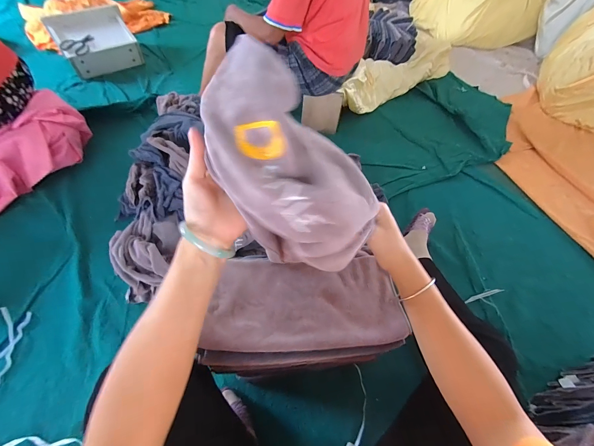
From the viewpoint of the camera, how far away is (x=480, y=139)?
124.7cm

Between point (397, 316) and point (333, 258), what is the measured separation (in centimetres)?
24.2

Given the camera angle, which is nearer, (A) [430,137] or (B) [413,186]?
(B) [413,186]

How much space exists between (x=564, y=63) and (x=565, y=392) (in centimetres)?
157.0

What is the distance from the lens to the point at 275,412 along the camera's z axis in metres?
0.645

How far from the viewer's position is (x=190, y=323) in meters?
0.274

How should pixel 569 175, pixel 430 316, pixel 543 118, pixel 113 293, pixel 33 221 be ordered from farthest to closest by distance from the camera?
pixel 543 118
pixel 569 175
pixel 33 221
pixel 113 293
pixel 430 316

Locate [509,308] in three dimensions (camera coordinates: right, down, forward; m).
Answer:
(0.674, 0.270, 0.837)

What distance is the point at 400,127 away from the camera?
129.7 centimetres

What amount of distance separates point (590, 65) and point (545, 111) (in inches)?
9.55

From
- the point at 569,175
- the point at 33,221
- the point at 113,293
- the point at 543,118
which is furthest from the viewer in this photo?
the point at 543,118

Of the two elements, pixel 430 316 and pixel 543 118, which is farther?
pixel 543 118

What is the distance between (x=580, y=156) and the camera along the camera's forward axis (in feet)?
4.050

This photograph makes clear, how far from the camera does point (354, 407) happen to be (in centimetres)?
65.0

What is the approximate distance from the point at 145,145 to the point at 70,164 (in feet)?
1.346

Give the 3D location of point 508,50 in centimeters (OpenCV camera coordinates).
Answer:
(140.8, -114.7, 175.6)

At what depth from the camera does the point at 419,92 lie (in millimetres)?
1463

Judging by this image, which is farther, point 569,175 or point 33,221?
point 569,175

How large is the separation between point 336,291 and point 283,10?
0.836 meters

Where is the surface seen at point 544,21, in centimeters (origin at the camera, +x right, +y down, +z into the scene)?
(156.8, -127.6, 167.1)

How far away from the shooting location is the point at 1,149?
87.1 cm

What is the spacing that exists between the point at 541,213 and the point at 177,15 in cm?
234.5

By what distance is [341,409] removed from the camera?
64.5 centimetres
